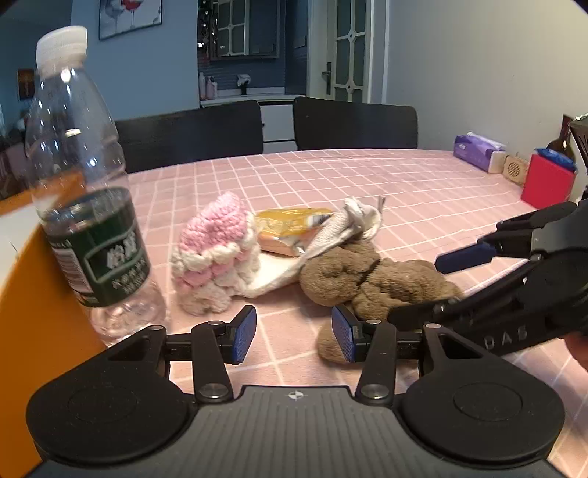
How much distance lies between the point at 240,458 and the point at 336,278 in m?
0.169

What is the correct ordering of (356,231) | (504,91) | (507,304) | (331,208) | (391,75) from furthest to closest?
1. (391,75)
2. (504,91)
3. (331,208)
4. (356,231)
5. (507,304)

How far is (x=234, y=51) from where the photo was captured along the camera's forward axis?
1953 mm

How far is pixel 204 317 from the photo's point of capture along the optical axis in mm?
219

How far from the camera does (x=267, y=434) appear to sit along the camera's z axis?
4.6 centimetres

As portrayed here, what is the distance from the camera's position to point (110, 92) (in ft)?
4.024

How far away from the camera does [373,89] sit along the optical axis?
1101 millimetres

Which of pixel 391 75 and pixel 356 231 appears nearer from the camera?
pixel 356 231

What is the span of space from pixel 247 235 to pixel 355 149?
1.864 ft

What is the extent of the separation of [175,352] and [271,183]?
1.339 ft

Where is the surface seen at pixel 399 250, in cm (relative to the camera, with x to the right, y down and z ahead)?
(12.1, 0.7, 30.5)

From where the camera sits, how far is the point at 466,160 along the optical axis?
676 mm

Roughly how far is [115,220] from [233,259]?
0.315 feet

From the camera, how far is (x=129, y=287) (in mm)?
149

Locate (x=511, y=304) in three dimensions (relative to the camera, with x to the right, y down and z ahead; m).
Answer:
(0.099, 0.027, 0.096)

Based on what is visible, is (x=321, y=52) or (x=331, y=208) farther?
(x=321, y=52)

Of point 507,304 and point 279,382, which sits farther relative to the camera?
point 279,382

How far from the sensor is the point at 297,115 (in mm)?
708

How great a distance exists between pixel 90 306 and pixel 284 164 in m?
0.471

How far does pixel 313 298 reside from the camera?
0.662 ft

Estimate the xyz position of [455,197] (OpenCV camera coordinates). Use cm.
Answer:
(30.1, -8.9, 45.2)

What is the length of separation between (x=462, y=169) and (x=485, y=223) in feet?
1.078

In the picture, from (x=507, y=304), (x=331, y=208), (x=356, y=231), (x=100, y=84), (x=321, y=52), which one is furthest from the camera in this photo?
(x=321, y=52)
